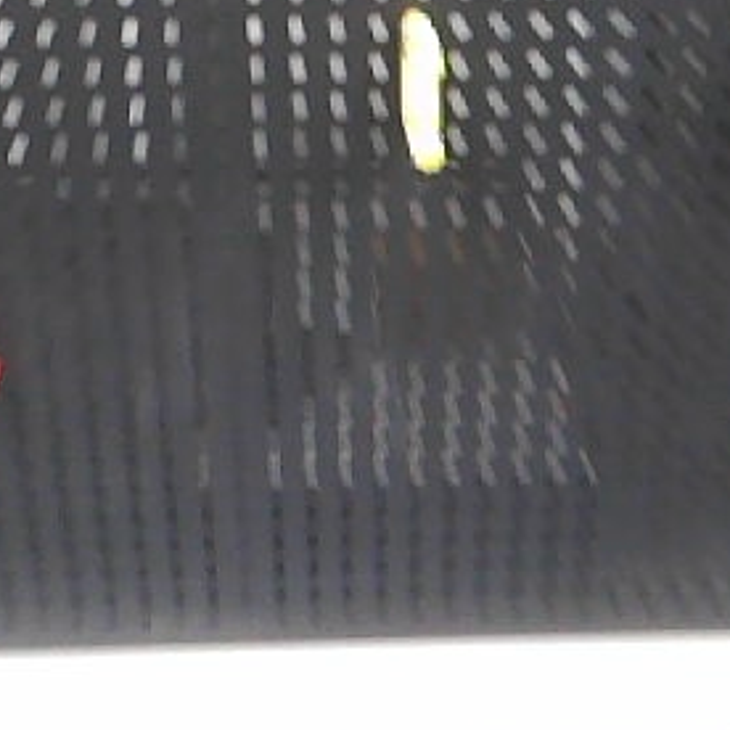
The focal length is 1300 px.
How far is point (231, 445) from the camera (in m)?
0.576
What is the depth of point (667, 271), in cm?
54.3
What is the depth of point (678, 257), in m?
0.542
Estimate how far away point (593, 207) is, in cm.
53.2
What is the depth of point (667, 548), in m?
0.616
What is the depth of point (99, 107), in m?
0.504
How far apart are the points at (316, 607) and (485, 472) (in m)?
0.109
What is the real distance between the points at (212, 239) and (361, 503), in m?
0.146
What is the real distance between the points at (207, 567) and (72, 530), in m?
0.064
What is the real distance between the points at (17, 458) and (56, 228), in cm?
11.7
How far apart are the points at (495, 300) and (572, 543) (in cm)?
13.5
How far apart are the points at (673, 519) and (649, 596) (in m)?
0.050
